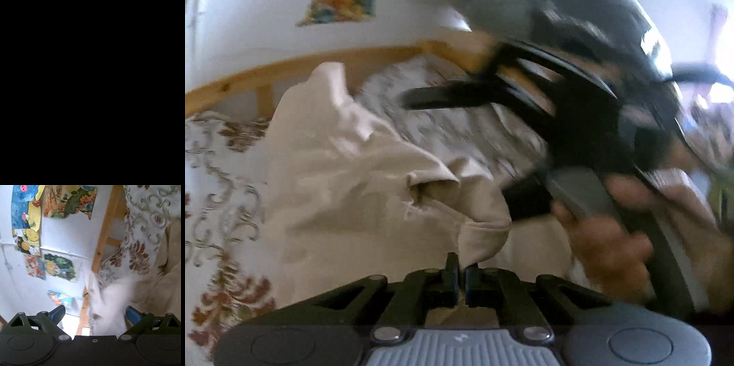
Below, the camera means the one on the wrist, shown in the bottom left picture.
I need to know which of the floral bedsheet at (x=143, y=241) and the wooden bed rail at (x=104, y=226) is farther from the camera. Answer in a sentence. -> The wooden bed rail is the more distant one.
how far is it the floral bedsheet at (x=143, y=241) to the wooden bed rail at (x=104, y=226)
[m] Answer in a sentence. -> I'd say 0.319 m.
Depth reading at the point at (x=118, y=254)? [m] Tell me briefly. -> About 0.639 m.
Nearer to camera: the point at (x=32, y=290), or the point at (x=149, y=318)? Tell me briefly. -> Closer: the point at (x=149, y=318)
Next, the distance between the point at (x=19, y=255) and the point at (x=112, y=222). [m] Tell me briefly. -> Around 0.969 m, point to point.
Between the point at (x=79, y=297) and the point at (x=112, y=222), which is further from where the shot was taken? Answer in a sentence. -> That's the point at (x=79, y=297).
